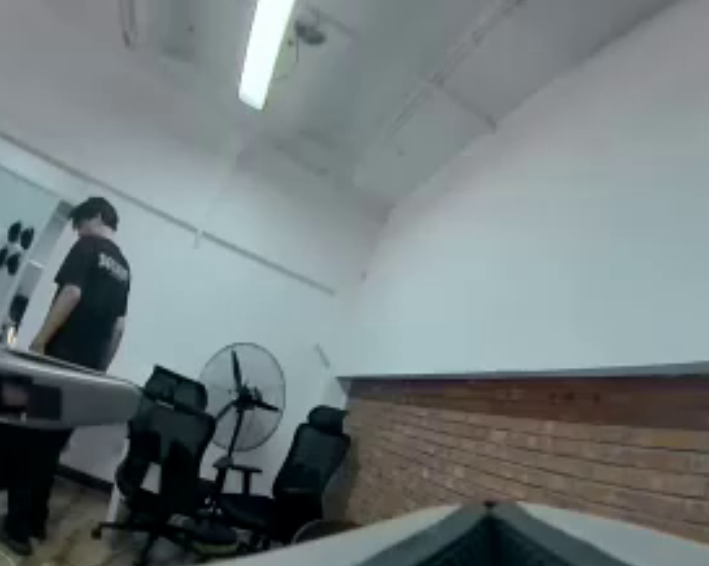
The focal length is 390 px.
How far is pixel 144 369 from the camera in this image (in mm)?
3070

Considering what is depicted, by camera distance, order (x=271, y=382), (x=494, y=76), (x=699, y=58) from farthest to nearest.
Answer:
(x=271, y=382) > (x=494, y=76) > (x=699, y=58)

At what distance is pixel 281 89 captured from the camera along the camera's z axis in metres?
3.03

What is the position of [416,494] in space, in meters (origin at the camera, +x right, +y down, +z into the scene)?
(0.255, 1.027, 1.737)

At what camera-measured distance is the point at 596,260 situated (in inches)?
41.62

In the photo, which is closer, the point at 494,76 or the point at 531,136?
the point at 531,136

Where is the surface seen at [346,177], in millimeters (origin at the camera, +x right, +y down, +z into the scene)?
(-96, -1005, 3808)

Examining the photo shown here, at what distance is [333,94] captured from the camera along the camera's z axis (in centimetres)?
283.4

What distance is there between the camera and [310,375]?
3438 millimetres

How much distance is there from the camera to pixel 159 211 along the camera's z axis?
11.255 ft

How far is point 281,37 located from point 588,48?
5.519ft

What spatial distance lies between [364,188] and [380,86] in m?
1.35

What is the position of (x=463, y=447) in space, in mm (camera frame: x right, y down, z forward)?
(438, 713, 1542)

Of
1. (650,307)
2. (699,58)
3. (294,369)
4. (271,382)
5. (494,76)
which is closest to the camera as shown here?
(650,307)

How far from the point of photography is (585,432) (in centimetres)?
98.5

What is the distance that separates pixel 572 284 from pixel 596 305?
14.9 cm

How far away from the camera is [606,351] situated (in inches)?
34.80

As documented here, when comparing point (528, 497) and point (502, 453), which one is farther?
point (502, 453)

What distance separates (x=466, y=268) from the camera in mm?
1904

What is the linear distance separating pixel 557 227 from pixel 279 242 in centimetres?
276.2

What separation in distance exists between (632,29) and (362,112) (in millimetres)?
1937

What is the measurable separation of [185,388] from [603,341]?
2002mm
